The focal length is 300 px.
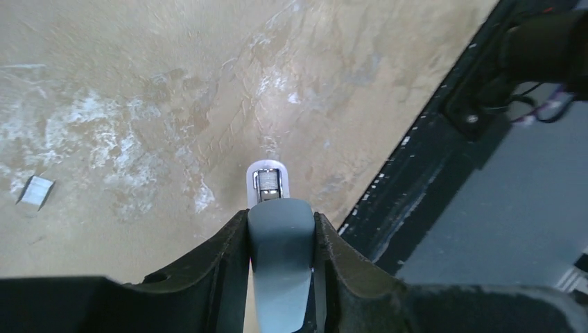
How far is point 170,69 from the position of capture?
0.207 m

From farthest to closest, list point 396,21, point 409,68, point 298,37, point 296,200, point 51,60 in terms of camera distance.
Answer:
point 409,68 → point 396,21 → point 298,37 → point 51,60 → point 296,200

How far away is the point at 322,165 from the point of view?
28.1 cm

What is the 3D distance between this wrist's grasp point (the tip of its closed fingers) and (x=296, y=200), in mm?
26

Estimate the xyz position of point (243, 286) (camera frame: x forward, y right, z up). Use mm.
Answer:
(121, -22, -48)

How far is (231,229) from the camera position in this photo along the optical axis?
114 millimetres

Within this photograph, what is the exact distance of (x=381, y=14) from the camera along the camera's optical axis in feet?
0.825

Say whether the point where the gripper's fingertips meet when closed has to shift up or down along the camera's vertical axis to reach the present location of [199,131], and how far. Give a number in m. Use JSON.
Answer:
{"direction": "up", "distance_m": 0.053}

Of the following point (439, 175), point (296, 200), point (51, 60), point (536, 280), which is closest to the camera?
point (296, 200)

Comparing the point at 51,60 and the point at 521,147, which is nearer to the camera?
the point at 51,60

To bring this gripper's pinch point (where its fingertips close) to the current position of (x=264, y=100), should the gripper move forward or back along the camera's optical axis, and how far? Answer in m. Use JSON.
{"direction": "forward", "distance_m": 0.091}

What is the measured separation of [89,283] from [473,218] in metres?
0.435

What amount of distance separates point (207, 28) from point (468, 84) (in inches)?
9.97

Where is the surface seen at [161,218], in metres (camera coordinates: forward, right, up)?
(0.240, -0.111, -0.040)

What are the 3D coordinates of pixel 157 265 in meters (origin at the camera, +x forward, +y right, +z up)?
(0.253, -0.121, -0.082)

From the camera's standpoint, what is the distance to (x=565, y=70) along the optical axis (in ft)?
0.846

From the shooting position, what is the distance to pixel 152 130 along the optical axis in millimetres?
216

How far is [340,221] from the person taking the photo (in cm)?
31.3

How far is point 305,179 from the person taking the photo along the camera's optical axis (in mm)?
279

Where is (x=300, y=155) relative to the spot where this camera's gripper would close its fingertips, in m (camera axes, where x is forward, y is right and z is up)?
(0.120, 0.010, 0.036)

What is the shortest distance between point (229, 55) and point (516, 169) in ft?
1.267

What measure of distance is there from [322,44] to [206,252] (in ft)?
0.660

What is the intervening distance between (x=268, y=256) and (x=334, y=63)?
0.601 feet

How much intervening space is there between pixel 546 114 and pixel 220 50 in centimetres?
39.6

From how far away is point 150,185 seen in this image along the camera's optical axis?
22.8 cm

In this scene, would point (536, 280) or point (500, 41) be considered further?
point (536, 280)
